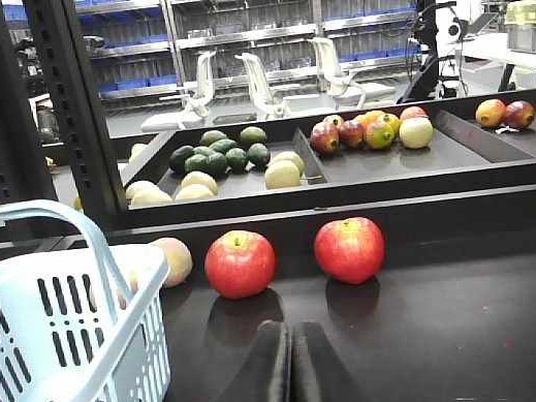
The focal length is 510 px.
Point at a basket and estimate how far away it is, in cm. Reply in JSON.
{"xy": [65, 369], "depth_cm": 58.5}
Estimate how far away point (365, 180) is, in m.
0.919
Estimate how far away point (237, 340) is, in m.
0.630
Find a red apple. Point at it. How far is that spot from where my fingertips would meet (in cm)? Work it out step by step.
Where the fingertips would meet: at (288, 361), depth ~ 12.0 cm
Red apple: at (240, 264), depth ~ 68.2 cm
Ahead = object depth - fingertip depth = 68.2 - 12.0 = 56.2 cm
Right of the fingertips ~ -6.4 cm
Down from the fingertips ~ 1.0 cm
Total distance = sqrt(ahead**2 + right**2 + down**2) = sqrt(56.2**2 + (-6.4)**2 + 1.0**2) = 56.6 cm
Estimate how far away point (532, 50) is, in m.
2.374
